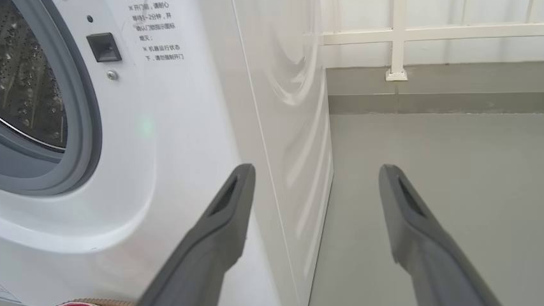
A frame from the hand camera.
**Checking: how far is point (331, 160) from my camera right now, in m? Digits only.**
0.71

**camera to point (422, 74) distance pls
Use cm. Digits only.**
99

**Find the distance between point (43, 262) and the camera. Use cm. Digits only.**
46

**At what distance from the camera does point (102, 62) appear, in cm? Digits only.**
25

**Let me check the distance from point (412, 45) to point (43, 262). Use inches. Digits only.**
43

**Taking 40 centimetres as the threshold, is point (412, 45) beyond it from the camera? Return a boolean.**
True

